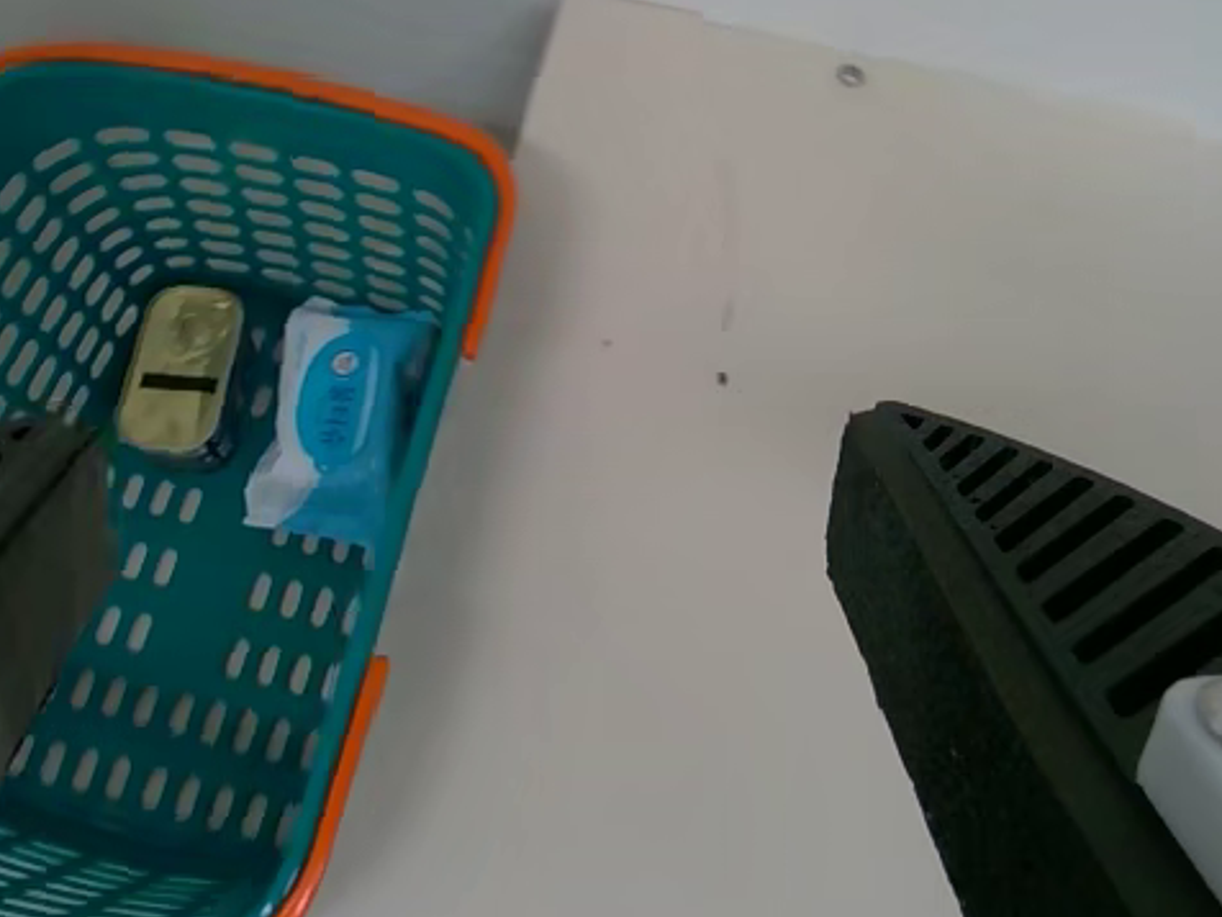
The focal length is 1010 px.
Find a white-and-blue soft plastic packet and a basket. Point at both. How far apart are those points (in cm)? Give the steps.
White-and-blue soft plastic packet: at (319, 481), depth ≈ 54.1 cm
Basket: at (68, 183), depth ≈ 53.0 cm
Gap in the image plane ≈ 20.7 cm
Depth gap = 54.1 - 53.0 = 1.1 cm
Straight-line distance = sqrt(gap in the image plane^2 + depth gap^2) = sqrt(20.7^2 + 1.1^2) = 20.7 cm
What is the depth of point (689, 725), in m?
0.409
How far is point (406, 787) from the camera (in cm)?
39.4
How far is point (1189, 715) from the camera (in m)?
0.064
